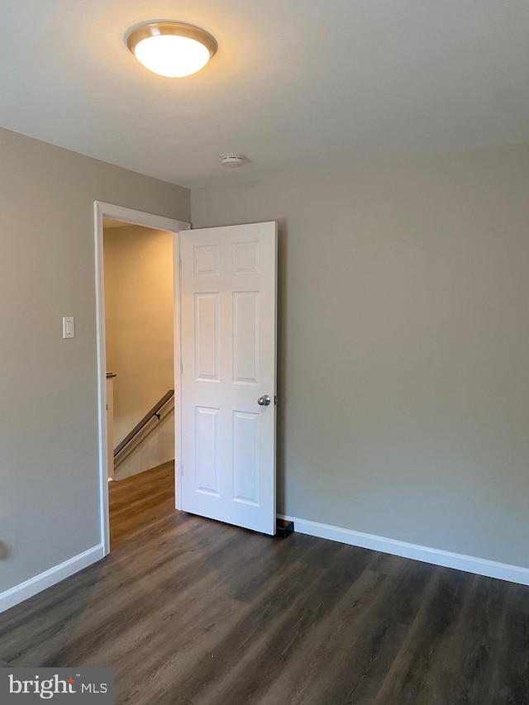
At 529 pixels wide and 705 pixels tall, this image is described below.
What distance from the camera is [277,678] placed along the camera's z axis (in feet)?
6.79

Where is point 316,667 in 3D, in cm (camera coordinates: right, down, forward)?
(23, 136, 213)

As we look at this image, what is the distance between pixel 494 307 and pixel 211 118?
1795 millimetres

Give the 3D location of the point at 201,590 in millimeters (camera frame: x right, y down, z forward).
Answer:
(-349, 1314, 2729)

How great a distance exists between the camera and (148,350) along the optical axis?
17.5ft

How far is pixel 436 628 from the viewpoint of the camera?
240 centimetres

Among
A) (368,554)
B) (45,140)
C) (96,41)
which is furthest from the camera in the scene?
(368,554)

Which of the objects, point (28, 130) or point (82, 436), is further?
point (82, 436)

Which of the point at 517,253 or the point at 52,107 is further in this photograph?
the point at 517,253

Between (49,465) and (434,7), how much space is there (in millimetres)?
2672

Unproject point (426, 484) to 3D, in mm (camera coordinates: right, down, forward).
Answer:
(979, 801, 2994)

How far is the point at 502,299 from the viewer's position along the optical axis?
8.92ft

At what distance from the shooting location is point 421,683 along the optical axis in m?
2.05

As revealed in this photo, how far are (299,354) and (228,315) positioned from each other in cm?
56

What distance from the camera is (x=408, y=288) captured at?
2.97m

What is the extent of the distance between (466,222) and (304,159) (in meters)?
1.01

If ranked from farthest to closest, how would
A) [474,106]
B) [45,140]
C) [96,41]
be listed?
[45,140] > [474,106] > [96,41]

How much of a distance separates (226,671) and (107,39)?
2.46m

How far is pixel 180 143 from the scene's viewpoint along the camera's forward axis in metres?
2.64

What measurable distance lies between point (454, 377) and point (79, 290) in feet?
7.29

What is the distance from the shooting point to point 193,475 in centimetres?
368

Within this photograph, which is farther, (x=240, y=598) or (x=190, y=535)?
(x=190, y=535)

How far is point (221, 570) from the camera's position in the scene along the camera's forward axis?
2939 millimetres
